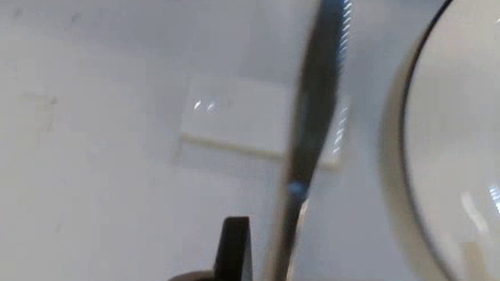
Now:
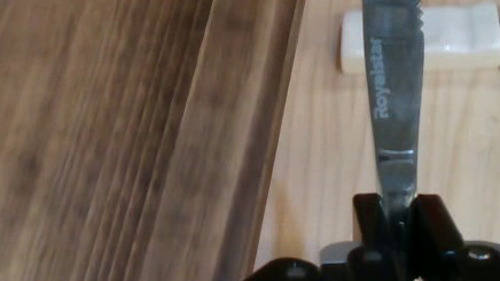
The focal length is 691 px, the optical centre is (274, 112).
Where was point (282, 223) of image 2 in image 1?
out of view
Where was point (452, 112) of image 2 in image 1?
out of view
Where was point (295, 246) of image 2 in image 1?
out of view
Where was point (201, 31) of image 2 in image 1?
out of view
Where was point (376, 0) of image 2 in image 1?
moved
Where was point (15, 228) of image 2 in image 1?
out of view
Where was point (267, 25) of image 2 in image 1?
out of view
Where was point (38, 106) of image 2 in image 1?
out of view
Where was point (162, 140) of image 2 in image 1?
out of view
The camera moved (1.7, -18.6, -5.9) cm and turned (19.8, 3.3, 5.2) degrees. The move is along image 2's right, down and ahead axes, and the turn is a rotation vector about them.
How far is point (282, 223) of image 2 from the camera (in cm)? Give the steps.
Match in image 1: out of view, so can't triangulate
Estimated depth ≈ 44.5 cm
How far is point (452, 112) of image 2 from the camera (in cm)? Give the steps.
Match in image 1: out of view, so can't triangulate
Estimated depth ≈ 46.1 cm
